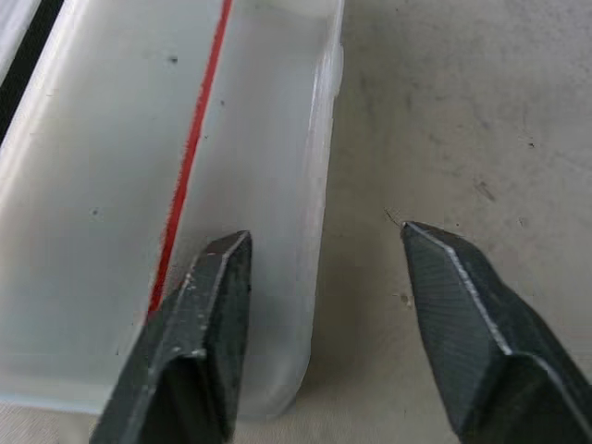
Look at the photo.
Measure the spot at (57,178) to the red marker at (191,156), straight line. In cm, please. My estimate is 3.7 cm.
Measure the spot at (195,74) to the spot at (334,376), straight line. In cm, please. My estimate is 10.7 cm.
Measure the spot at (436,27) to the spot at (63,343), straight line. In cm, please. My estimate is 18.0 cm.
